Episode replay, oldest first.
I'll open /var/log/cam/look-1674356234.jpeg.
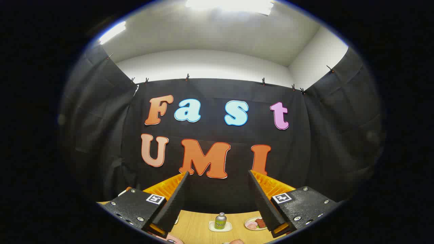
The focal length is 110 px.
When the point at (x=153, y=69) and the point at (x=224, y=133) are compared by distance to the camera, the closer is the point at (x=224, y=133).
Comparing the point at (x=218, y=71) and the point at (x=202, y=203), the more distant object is the point at (x=218, y=71).
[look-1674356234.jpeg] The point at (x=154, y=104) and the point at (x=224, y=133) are 0.73 m apart.
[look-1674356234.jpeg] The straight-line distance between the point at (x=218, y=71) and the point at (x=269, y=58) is 1.52 m.
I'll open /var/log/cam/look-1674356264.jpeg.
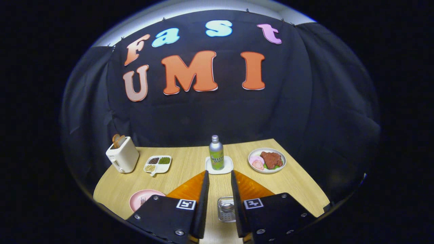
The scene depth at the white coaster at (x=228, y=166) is 0.51 m.
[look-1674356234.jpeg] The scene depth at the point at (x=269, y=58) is 2.14 m.
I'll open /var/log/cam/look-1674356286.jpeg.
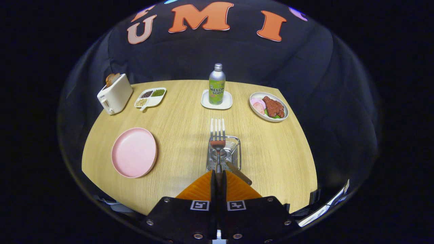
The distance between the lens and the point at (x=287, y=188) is 0.25 m.
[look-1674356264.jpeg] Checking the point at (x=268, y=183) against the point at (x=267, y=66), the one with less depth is the point at (x=268, y=183).
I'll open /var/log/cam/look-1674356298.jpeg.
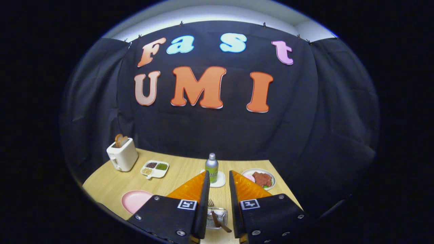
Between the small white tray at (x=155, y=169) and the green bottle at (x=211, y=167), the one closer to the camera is the green bottle.
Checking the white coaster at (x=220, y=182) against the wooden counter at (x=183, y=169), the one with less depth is the white coaster.
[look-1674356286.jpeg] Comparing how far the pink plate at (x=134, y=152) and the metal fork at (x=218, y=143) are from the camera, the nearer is the metal fork.
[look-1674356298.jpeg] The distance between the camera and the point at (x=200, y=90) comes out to 0.66 m.
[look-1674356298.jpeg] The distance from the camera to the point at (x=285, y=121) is 0.68 m.
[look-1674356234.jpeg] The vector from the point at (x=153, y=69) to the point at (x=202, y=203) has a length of 2.92 m.
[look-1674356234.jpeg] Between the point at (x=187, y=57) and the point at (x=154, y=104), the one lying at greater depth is the point at (x=187, y=57).
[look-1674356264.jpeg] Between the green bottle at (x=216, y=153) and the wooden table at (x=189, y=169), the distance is 0.19 m.
